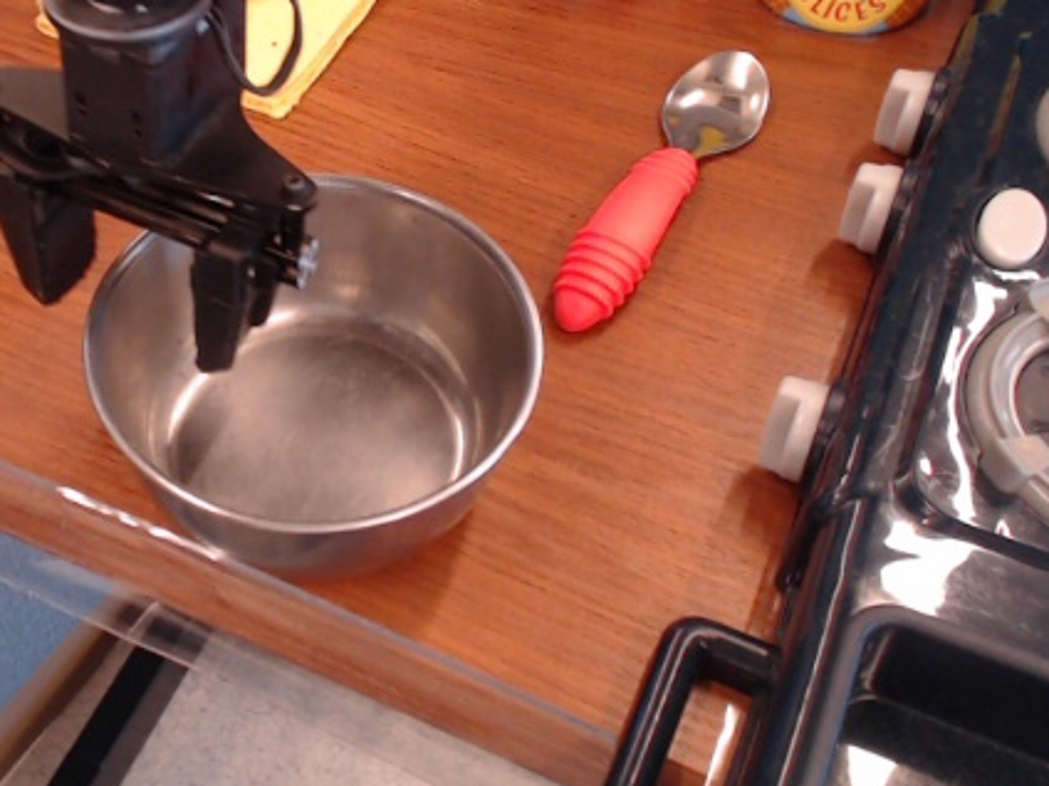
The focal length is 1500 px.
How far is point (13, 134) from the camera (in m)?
0.402
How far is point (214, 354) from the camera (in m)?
0.405
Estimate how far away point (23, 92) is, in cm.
39.6
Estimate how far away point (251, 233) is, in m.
0.379
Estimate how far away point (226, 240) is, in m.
0.378
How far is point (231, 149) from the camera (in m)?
0.381
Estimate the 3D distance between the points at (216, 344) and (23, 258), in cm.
6.2
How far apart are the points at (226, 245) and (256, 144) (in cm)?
2.8
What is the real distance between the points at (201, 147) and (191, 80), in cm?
1.8
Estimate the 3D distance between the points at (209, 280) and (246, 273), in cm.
1.1
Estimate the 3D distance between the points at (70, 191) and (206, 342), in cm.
5.5
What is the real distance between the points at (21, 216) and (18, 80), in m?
0.037
